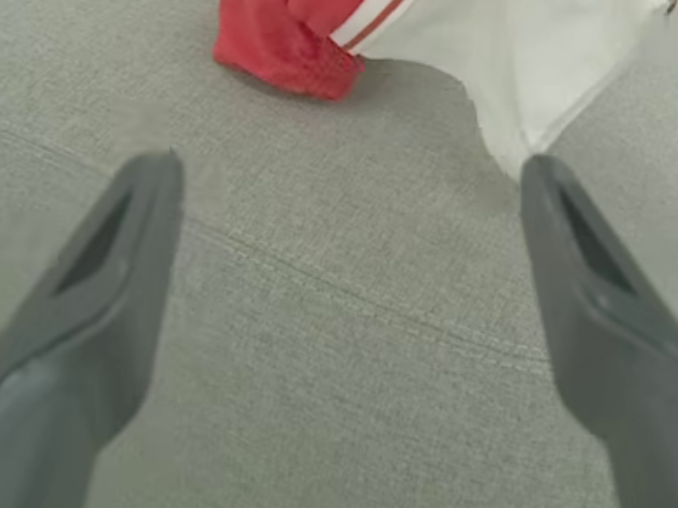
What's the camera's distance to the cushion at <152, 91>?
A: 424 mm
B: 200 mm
A: 424 mm
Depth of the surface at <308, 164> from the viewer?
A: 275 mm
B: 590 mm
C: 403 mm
C: 403 mm
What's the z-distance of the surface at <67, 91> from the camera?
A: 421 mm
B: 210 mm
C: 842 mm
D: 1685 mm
A: 421 mm
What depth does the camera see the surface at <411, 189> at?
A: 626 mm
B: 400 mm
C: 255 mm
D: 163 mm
B: 400 mm
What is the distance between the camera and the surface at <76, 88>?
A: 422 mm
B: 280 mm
A: 422 mm
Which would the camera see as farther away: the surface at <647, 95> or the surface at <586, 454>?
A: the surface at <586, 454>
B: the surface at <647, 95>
B: the surface at <647, 95>
